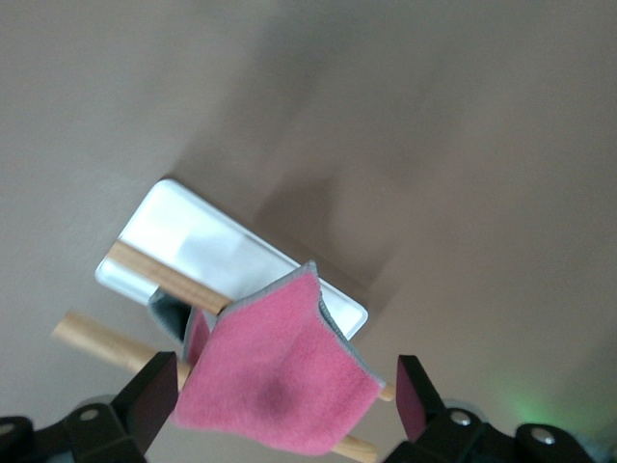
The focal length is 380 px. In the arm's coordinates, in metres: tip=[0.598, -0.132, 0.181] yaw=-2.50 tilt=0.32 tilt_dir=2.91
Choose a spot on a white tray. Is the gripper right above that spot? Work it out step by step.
White tray: at (207, 241)
Where the gripper would land: (269, 297)
Offset right in the picture ≈ -0.042 m
Offset up in the picture ≈ 0.003 m
Picture right, in the arm's axes = (cos(yaw), sin(yaw)) = (cos(-2.50), sin(-2.50)) = (-0.801, -0.598)
Picture up, in the arm's axes = (-sin(yaw), cos(yaw)) = (0.598, -0.801)
Move = offset right * picture right + offset up * picture up = -0.042 * (-0.801, -0.598) + 0.003 * (0.598, -0.801) = (0.035, 0.023) m
New position = tip + move = (0.598, -0.132) + (0.035, 0.023) = (0.633, -0.109) m
Length of the move = sqrt(0.035^2 + 0.023^2) = 0.042 m
Lined up (within 0.02 m)? 0.042 >= 0.02, so no
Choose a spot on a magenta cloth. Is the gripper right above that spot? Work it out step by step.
Magenta cloth: at (280, 381)
Where the gripper would land: (269, 297)
Offset right in the picture ≈ 0.003 m
Offset up in the picture ≈ -0.058 m
Picture right, in the arm's axes = (cos(yaw), sin(yaw)) = (cos(-2.50), sin(-2.50)) = (-0.801, -0.598)
Picture up, in the arm's axes = (-sin(yaw), cos(yaw)) = (0.598, -0.801)
Move = offset right * picture right + offset up * picture up = 0.003 * (-0.801, -0.598) + (-0.058) * (0.598, -0.801) = (-0.037, 0.045) m
New position = tip + move = (0.598, -0.132) + (-0.037, 0.045) = (0.561, -0.087) m
Length of the move = sqrt((-0.037)^2 + 0.045^2) = 0.058 m
Lined up (within 0.02 m)? 0.058 >= 0.02, so no
